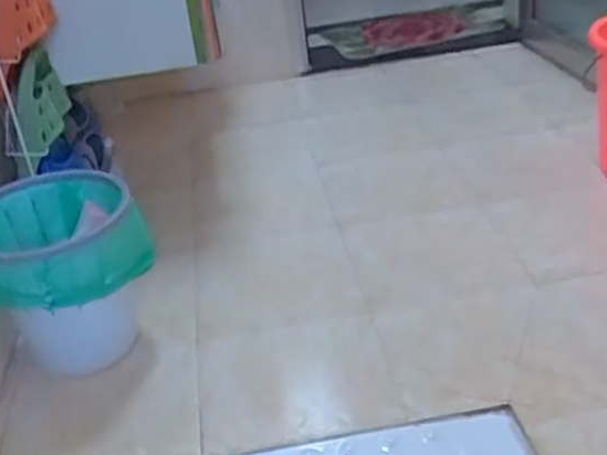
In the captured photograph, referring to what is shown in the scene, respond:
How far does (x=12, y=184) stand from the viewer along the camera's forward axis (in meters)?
1.28

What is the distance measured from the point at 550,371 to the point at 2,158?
958 millimetres

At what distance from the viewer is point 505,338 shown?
1174 millimetres

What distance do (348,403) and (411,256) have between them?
0.40 meters

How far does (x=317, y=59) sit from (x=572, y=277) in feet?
3.86

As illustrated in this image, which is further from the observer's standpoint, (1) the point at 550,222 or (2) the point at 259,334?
(1) the point at 550,222

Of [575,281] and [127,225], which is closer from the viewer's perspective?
[127,225]

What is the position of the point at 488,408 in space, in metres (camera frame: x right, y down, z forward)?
(0.269, 0.264, 1.099)

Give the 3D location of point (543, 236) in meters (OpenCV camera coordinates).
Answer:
(0.442, 0.017, 1.389)

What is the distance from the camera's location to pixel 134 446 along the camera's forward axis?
108.7cm

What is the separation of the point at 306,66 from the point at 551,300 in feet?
3.80

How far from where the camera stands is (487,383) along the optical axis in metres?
1.13

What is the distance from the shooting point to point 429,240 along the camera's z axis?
1.50 metres

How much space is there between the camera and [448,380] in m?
1.14

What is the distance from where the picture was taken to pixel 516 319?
1201mm

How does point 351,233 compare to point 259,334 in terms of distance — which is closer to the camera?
point 259,334

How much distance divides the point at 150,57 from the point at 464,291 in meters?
0.81

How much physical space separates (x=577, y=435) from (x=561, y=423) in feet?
0.09

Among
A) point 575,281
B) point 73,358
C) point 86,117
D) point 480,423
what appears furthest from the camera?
point 86,117

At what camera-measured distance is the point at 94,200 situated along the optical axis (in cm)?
123.2

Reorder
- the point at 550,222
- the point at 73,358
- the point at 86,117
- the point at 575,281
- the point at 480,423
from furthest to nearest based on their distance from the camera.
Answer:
the point at 86,117 → the point at 550,222 → the point at 575,281 → the point at 73,358 → the point at 480,423

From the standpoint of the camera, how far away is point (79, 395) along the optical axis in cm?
115.7

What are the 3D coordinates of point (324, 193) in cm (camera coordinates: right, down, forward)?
(4.9, -7.9, 176.8)
